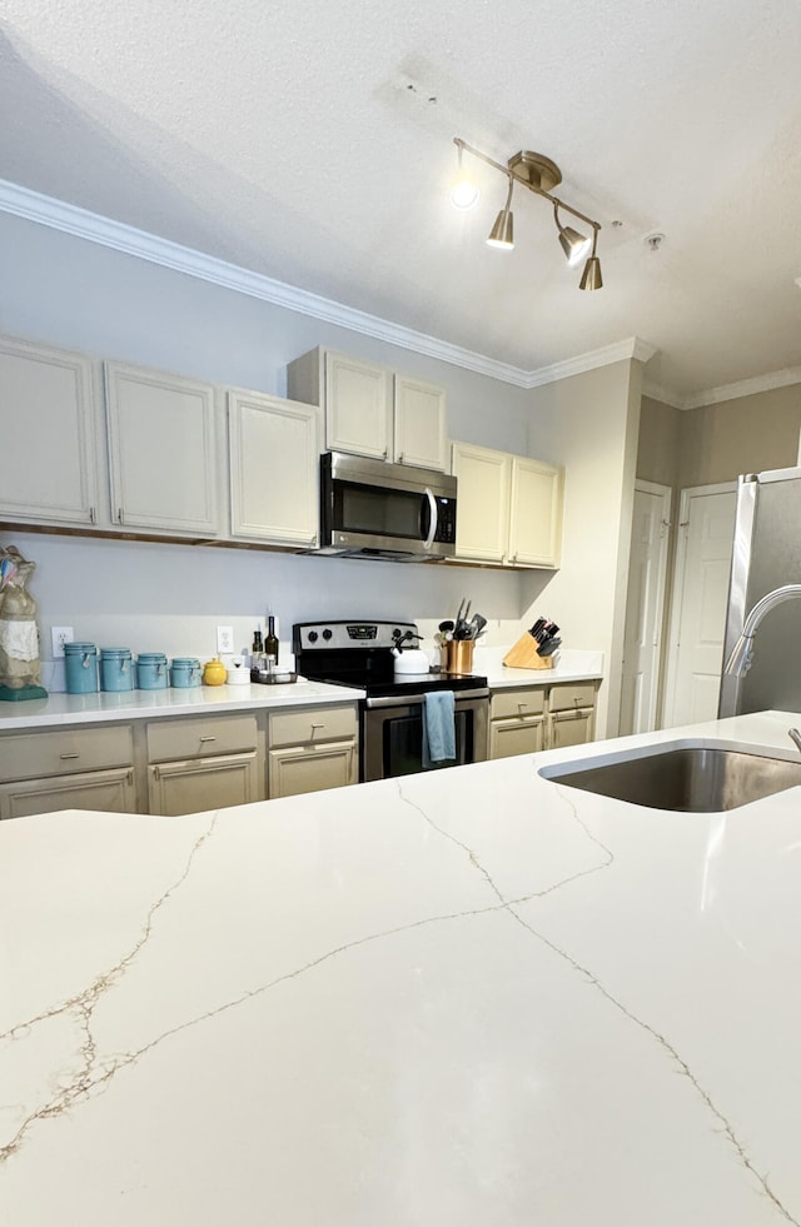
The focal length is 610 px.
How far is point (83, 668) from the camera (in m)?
2.279
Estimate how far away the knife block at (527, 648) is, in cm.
361.9
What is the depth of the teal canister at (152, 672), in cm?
238.5
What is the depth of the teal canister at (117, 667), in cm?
231.8
